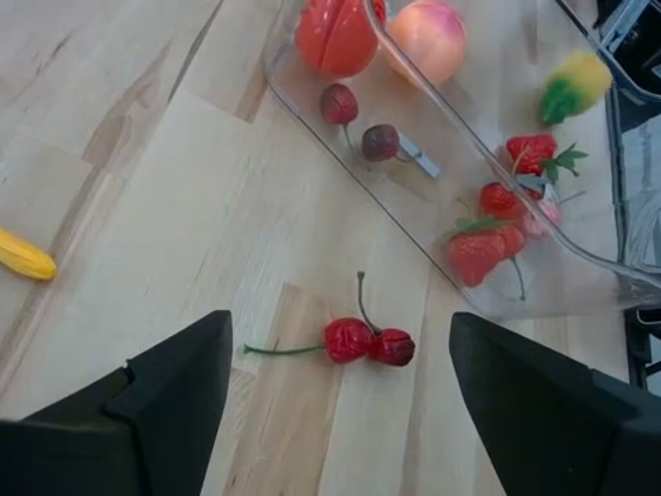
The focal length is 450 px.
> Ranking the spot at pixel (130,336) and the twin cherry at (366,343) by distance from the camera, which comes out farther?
the twin cherry at (366,343)
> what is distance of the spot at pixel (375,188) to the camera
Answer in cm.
27.8 cm
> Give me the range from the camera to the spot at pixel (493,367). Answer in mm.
88 mm
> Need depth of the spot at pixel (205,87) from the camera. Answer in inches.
9.5 in
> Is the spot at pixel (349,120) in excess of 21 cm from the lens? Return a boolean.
true
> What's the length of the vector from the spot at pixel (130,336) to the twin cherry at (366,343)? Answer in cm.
10.9 cm
